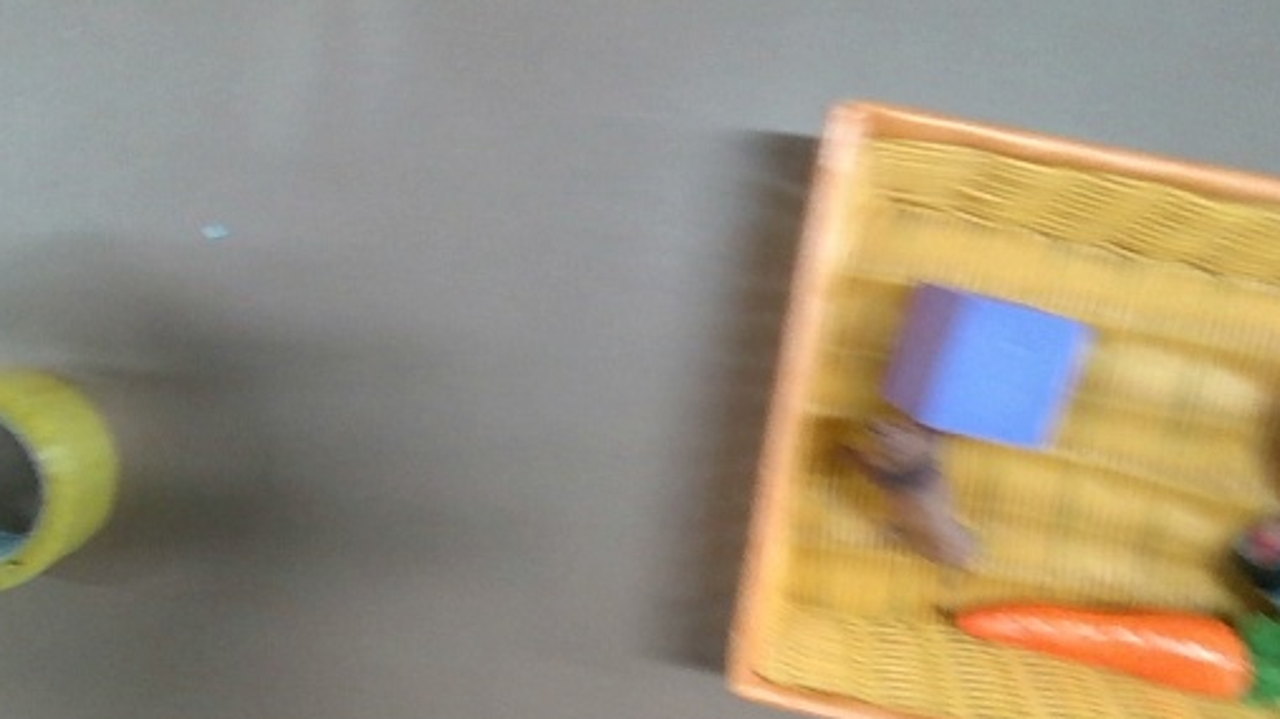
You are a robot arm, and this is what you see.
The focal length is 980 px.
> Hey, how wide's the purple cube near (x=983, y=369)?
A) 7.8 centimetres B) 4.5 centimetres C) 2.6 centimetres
A) 7.8 centimetres
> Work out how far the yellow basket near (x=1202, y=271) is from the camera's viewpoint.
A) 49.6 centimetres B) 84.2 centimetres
A) 49.6 centimetres
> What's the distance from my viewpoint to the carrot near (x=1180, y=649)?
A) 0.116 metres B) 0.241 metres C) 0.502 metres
C) 0.502 metres
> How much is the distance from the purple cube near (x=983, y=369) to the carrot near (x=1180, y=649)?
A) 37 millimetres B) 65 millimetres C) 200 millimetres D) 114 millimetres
C) 200 millimetres
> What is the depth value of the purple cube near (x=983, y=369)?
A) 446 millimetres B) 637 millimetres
A) 446 millimetres
